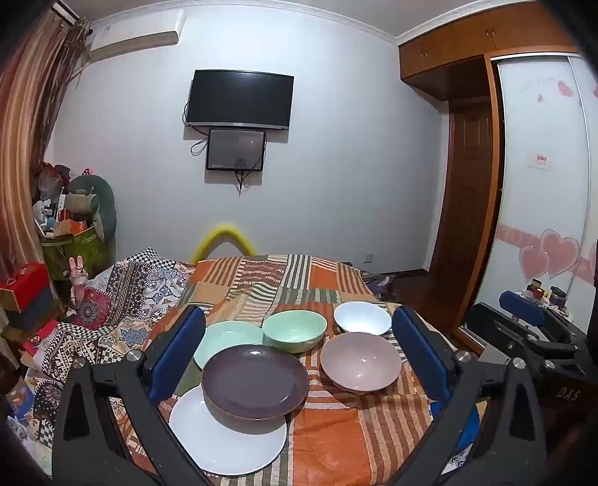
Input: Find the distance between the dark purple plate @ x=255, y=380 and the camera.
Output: Looks like 359 millimetres.
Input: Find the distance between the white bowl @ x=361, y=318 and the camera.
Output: Looks like 570 millimetres.
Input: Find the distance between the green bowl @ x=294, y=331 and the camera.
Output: Looks like 520 millimetres.
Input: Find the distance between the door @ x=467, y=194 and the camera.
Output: Looks like 1745 millimetres.
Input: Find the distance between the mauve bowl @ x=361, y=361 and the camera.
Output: Looks like 424 millimetres.
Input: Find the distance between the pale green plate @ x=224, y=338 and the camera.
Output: Looks like 489 millimetres.
